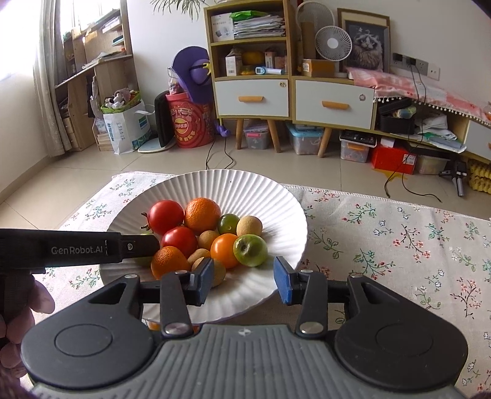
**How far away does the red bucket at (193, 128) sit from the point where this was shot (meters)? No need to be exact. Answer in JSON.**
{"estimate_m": 1.21}

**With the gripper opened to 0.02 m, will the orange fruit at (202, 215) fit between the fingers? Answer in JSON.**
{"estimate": false}

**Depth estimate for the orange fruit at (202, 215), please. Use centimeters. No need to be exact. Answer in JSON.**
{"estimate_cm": 22}

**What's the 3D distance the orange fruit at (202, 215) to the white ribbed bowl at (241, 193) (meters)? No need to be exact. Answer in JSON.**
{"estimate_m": 0.06}

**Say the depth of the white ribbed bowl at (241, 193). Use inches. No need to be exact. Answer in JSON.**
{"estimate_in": 10}

